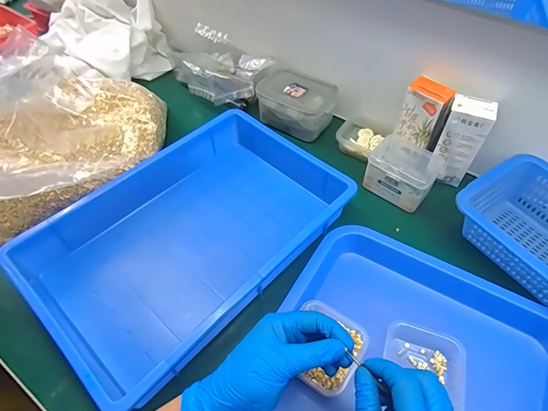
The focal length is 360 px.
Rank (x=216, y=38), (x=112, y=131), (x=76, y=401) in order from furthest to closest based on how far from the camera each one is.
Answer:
(x=216, y=38)
(x=112, y=131)
(x=76, y=401)

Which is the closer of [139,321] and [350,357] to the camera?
[350,357]

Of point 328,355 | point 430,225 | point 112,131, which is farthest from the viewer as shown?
point 430,225

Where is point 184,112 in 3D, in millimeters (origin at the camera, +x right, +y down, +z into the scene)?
(-173, -181, 712)

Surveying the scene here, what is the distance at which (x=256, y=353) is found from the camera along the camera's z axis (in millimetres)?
285

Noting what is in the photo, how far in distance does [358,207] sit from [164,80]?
1.492ft

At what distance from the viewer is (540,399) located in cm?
35.3

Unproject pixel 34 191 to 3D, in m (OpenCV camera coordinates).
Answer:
(-0.289, -0.016, 0.446)

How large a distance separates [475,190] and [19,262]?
0.557 meters

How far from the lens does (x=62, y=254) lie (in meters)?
0.465

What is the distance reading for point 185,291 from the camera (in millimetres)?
445

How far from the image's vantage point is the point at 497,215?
50.3 centimetres

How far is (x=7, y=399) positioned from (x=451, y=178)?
4.513ft

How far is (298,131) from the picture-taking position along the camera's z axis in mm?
603

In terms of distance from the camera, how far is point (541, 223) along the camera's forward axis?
490 mm

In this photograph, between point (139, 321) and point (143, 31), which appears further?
point (143, 31)

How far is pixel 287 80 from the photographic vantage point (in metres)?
0.616

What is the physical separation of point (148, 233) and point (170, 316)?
0.407 ft

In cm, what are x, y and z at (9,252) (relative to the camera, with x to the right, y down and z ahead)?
(-29.7, 5.3, 41.5)

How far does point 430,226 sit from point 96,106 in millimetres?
554

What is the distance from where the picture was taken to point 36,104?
51.2 centimetres

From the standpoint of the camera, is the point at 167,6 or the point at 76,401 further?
the point at 167,6

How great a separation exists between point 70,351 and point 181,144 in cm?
29.3
